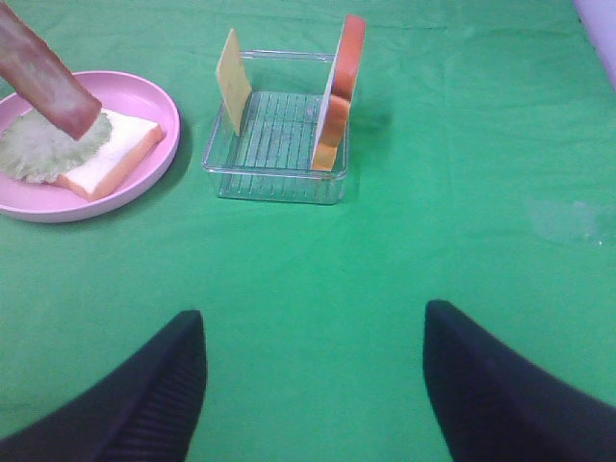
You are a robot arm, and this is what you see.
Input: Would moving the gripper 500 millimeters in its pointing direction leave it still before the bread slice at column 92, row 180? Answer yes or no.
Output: No.
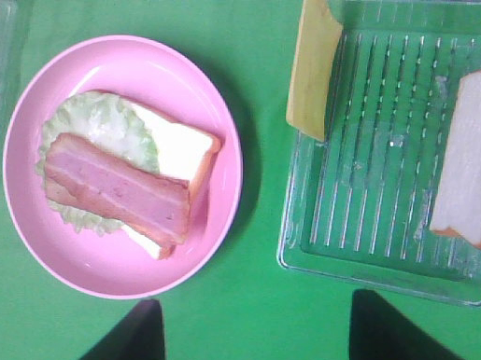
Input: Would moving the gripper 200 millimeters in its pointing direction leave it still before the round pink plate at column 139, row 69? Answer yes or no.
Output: Yes.
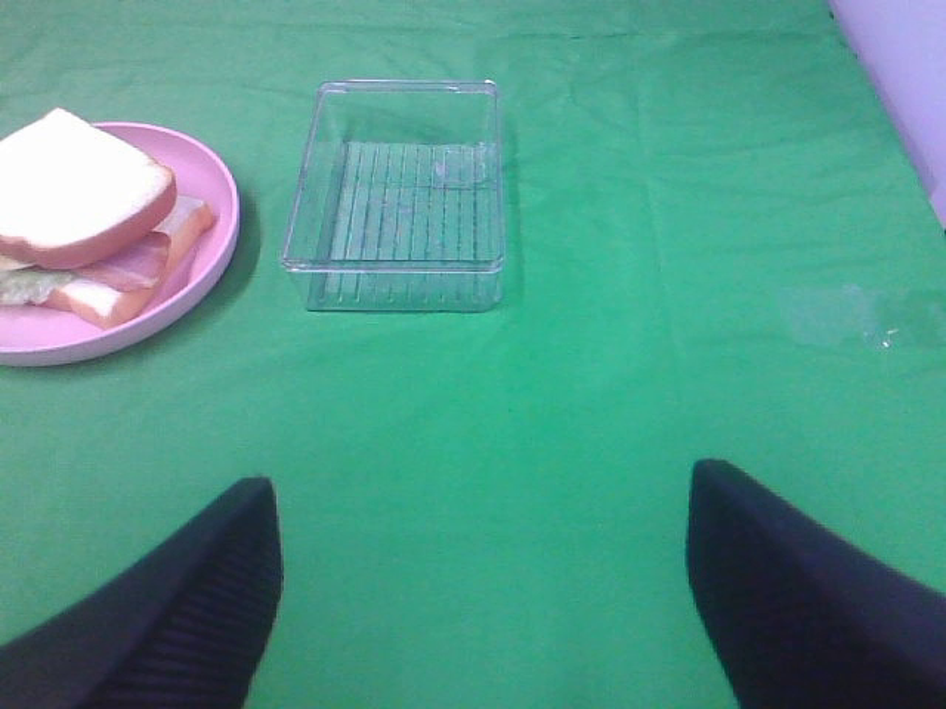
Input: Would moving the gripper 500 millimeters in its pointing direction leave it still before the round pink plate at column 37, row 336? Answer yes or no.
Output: No.
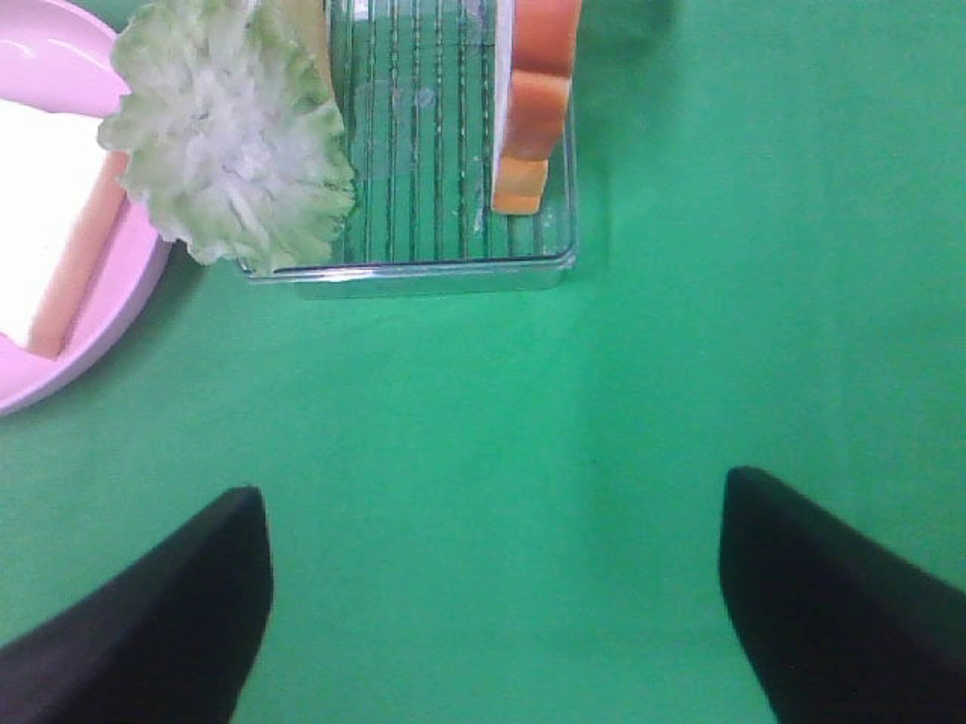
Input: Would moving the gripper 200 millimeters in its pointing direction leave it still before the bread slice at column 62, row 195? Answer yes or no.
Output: Yes.
